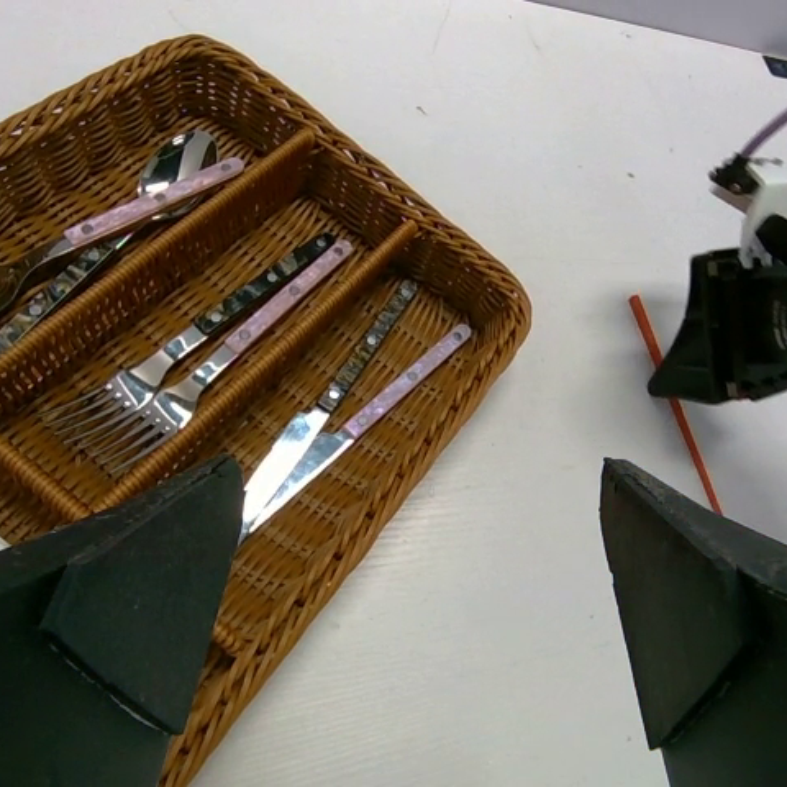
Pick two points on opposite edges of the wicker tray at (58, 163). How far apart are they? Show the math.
Physical span ≈ 30.5 cm
Edges: (7, 537), (328, 123)
Span in the image = √((328 - 7)² + (537 - 123)²) = 524 px
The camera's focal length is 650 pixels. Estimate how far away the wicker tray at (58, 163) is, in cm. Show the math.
Depth = focal length · physical span / span in the image = 650 · 30.5 / 524 = 37.8 cm
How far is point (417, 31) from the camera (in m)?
0.576
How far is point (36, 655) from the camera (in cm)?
7.6
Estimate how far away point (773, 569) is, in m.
0.081
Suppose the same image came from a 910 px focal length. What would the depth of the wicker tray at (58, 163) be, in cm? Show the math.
Depth = focal length · physical span / span in the image = 910 · 30.5 / 524 = 53.0 cm
